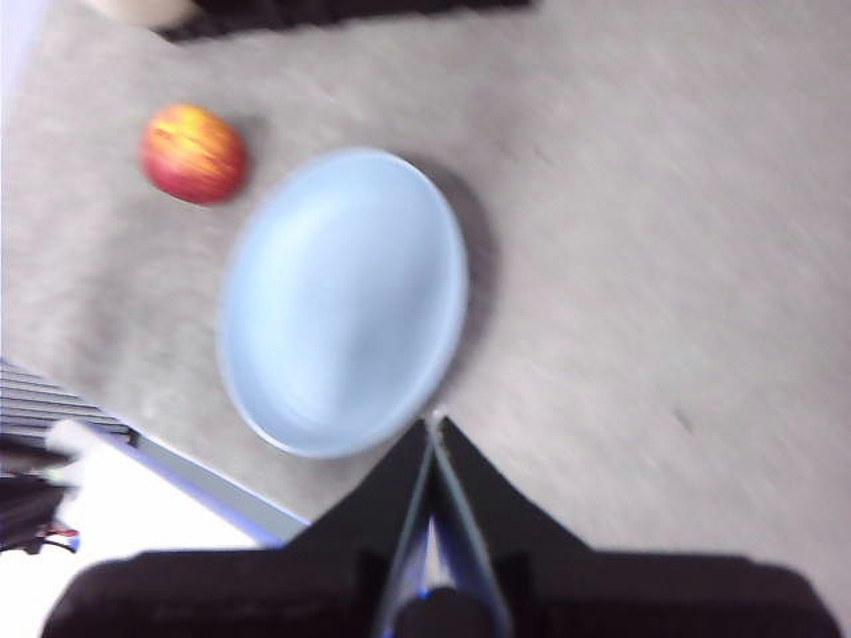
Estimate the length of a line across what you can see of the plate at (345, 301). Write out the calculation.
True span ~ 19.7 cm
Opposite edges: (273, 444), (412, 167)
Apparent span = sqrt((412 - 273)**2 + (444 - 167)**2) = 310 px
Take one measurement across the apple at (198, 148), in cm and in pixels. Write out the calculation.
True span ~ 7.0 cm
Opposite edges: (174, 197), (215, 115)
Apparent span = sqrt((215 - 174)**2 + (197 - 115)**2) = 92 px
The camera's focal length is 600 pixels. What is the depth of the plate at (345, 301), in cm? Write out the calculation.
Depth = focal length * true span / apparent span = 600 * 19.7 / 310 = 38.1 cm
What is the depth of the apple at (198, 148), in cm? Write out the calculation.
Depth = focal length * true span / apparent span = 600 * 7.0 / 92 = 45.7 cm
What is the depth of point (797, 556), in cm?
25.0
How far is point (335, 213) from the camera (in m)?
0.436
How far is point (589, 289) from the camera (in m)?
0.322
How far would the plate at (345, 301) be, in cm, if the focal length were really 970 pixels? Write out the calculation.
Depth = focal length * true span / apparent span = 970 * 19.7 / 310 = 61.6 cm
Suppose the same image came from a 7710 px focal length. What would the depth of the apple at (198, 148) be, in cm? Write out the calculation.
Depth = focal length * true span / apparent span = 7710 * 7.0 / 92 = 586.6 cm
